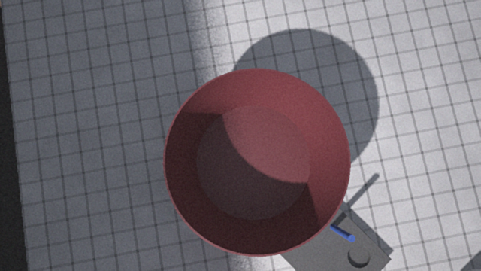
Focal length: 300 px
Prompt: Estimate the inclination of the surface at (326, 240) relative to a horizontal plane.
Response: ~0 degrees

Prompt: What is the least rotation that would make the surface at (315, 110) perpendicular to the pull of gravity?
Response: ~77 degrees

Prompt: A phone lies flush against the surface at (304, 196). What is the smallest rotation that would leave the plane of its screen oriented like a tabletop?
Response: ~70 degrees

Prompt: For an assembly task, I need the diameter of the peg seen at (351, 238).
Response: ~6 mm

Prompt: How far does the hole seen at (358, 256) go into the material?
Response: ~4 mm

